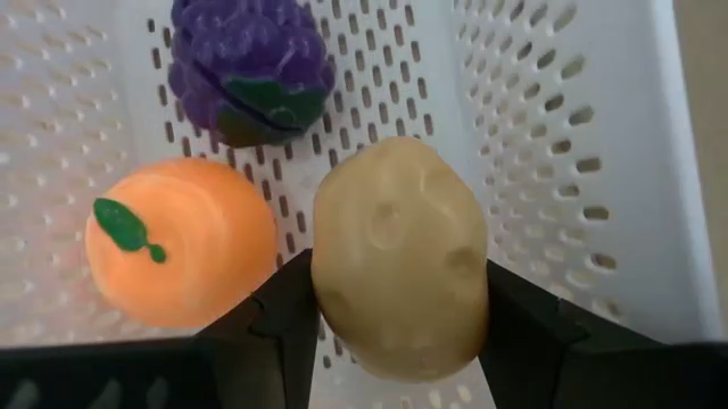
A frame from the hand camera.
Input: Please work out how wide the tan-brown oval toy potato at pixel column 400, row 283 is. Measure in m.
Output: roughly 0.039 metres
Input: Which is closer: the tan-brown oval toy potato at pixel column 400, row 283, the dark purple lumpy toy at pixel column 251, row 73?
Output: The tan-brown oval toy potato, I think.
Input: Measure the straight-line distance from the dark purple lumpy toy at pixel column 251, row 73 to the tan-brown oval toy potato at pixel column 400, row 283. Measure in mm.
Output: Somewhere around 69 millimetres.
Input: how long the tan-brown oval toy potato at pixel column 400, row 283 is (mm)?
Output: About 57 millimetres.
